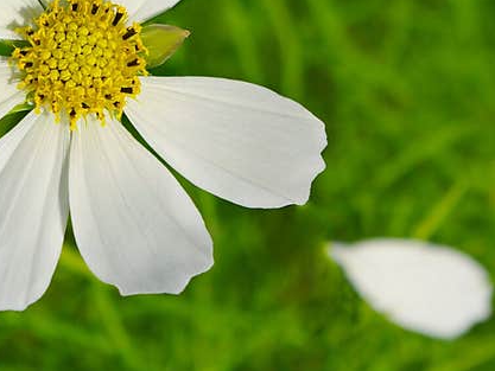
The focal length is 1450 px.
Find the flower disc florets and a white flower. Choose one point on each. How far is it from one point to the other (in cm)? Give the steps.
Flower disc florets: at (81, 58), depth ≈ 18.5 cm
White flower: at (67, 66), depth ≈ 18.5 cm
Offset across the image ≈ 0.2 cm
Depth offset = 18.5 − 18.5 = 0.0 cm
Distance = √(offset across the image² + depth offset²) = √(0.2² + 0.0²) = 0.2 cm
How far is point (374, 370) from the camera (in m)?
0.238
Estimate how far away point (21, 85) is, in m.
0.185
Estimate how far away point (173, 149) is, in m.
0.190
